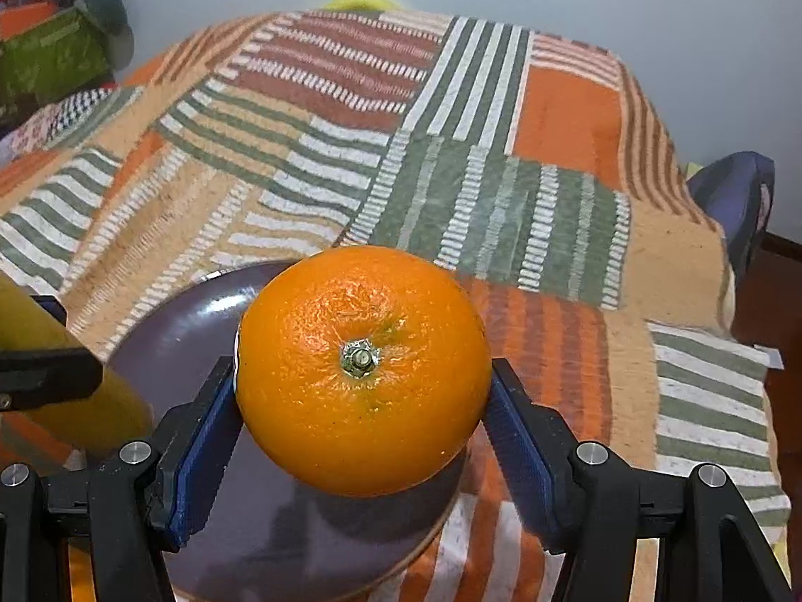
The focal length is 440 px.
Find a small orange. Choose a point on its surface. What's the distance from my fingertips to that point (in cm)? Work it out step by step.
Where the fingertips would meet: pixel (363, 380), depth ≈ 12.9 cm
Small orange: pixel (363, 360), depth ≈ 8.8 cm
Ahead = object depth − fingertip depth = 8.8 − 12.9 = -4.1 cm
Right of the fingertips ≈ 0.0 cm
Down from the fingertips ≈ -1.6 cm
Total distance = √(ahead² + right² + down²) = √((-4.1)² + 0.0² + (-1.6)²) = 4.4 cm
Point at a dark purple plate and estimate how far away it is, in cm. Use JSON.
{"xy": [279, 546], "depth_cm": 15.4}
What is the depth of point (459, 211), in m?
0.34
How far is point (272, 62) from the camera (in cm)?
41.8
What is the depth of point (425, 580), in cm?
14.7
